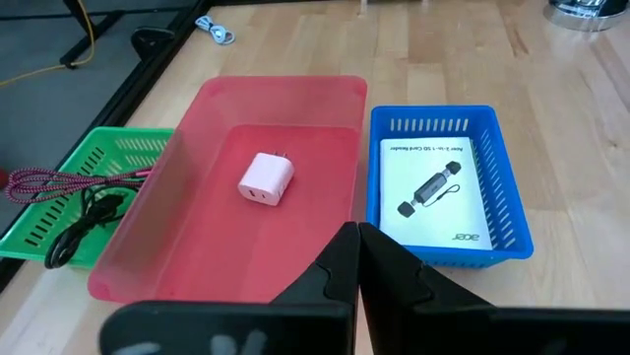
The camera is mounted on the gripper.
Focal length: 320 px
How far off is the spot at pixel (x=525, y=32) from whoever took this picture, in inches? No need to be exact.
Looks like 18in.
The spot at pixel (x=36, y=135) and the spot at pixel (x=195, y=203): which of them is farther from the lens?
The spot at pixel (x=36, y=135) lies farther out.
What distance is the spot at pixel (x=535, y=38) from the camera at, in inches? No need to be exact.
Around 18in.
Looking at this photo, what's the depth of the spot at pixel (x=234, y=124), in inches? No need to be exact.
Depth: 16in.
